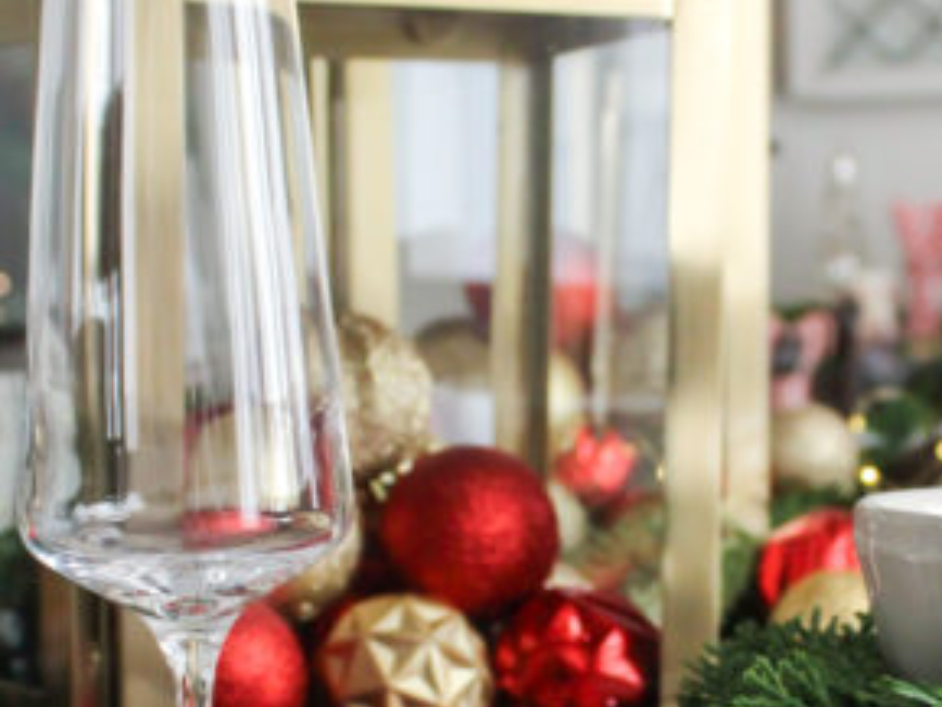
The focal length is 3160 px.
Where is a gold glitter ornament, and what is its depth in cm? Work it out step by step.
Position in the image: (405, 666)
Edge pixels: (317, 653), (490, 679)
Size in pixels = √((490 - 317)² + (679 - 653)²) = 175 px
Real size ≈ 5.1 cm
Distance from the camera = focal length · real size / size in pixels = 3160 · 5.1 / 175 = 92.1 cm
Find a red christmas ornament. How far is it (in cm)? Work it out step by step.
Position in the image: (471, 529)
Edge pixels: (392, 493), (549, 565)
Size in pixels = √((549 - 392)² + (565 - 493)²) = 173 px
Real size ≈ 5.0 cm
Distance from the camera = focal length · real size / size in pixels = 3160 · 5.0 / 173 = 91.3 cm
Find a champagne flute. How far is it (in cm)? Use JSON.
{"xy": [177, 333], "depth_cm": 68.7}
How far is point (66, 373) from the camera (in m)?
0.689
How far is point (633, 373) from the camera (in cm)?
96.5
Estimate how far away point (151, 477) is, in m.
0.687
